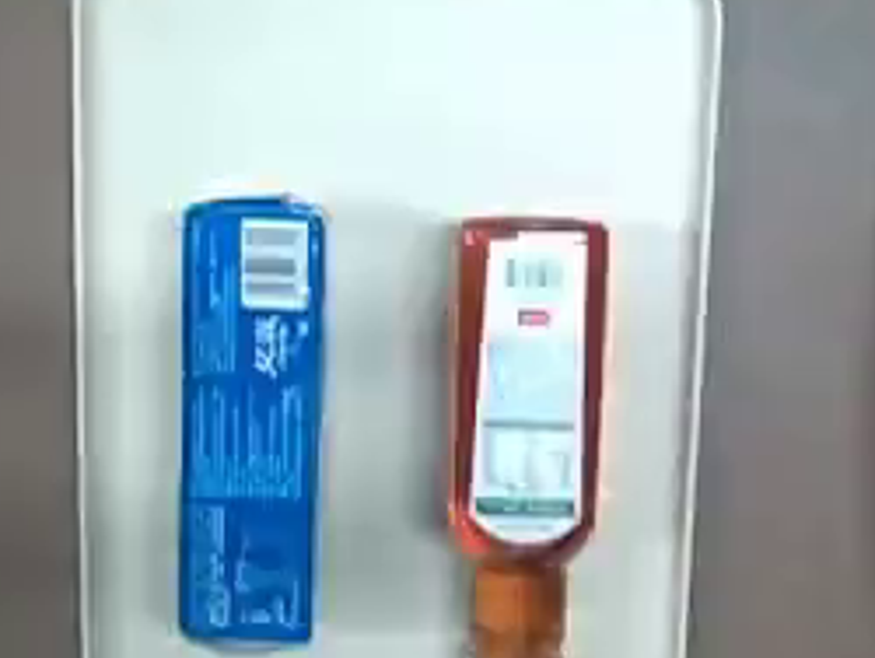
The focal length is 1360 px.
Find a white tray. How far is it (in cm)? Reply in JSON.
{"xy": [404, 82], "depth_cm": 56.3}
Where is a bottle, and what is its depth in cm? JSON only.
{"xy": [530, 274], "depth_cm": 51.7}
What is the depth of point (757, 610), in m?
0.603
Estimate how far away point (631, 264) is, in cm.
57.5
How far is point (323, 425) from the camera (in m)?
0.588
